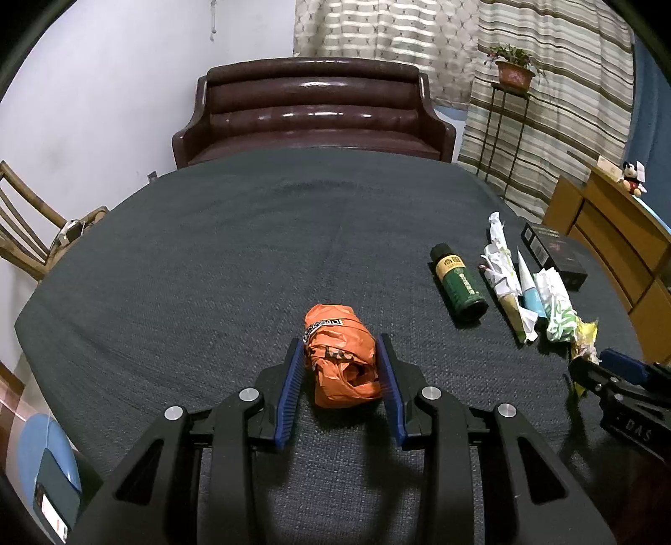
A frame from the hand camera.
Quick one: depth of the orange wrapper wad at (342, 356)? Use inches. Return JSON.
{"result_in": 4.1}
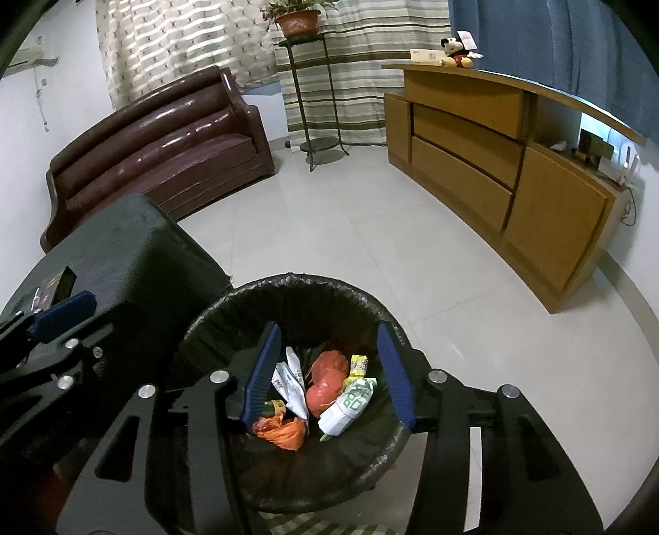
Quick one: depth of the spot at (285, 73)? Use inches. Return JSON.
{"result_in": 60.7}
